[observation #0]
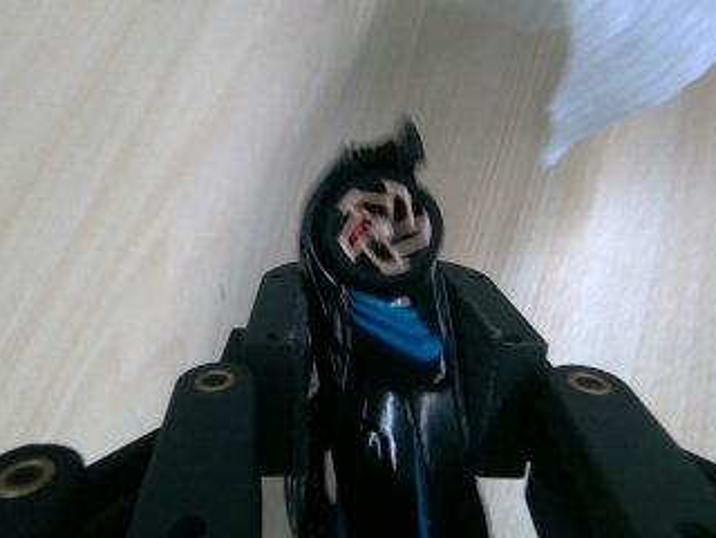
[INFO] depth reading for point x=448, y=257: 6.1 inches
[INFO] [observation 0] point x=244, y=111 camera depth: 7.0 inches
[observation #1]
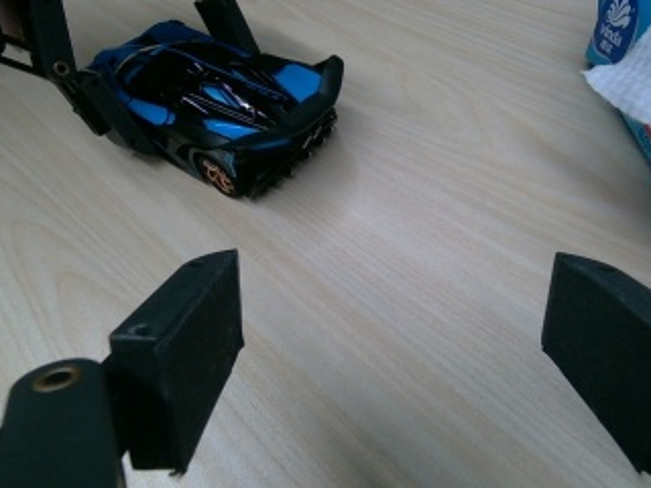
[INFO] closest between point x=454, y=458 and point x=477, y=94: point x=454, y=458
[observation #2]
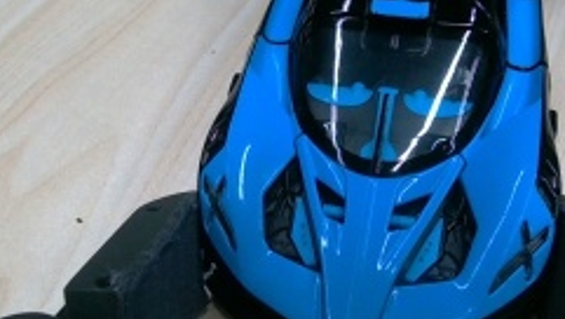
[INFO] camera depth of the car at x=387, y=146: 3.6 inches
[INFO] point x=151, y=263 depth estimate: 2.8 inches
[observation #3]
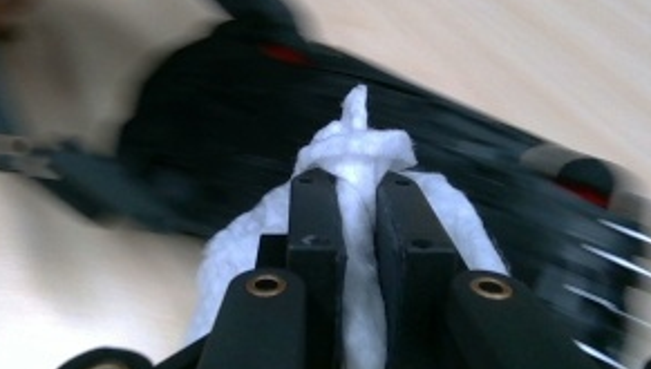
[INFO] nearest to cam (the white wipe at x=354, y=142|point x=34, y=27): the white wipe at x=354, y=142
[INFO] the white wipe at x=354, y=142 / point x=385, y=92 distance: 1.2 inches
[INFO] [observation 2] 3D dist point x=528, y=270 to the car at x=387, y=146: 1.2 inches
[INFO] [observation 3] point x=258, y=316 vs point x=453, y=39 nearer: point x=258, y=316
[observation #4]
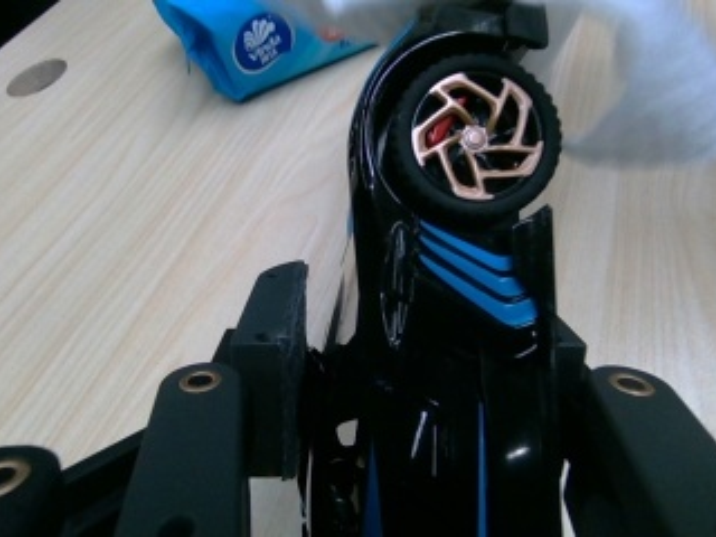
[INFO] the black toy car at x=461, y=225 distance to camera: 3.2 inches
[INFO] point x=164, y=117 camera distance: 11.9 inches
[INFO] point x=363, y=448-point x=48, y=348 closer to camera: point x=363, y=448
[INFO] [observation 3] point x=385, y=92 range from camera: 4.7 inches
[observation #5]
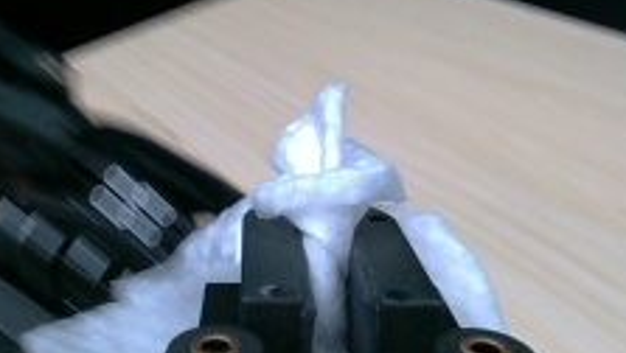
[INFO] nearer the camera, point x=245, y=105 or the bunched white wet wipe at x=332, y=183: the bunched white wet wipe at x=332, y=183
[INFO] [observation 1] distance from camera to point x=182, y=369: 2.8 inches
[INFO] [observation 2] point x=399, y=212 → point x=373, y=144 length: 0.7 inches
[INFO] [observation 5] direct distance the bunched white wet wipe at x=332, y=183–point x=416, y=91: 13.6 inches
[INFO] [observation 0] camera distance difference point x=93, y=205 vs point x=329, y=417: 3.7 inches
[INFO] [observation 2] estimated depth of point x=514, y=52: 3.6 inches
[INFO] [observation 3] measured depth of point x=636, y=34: 8.5 inches
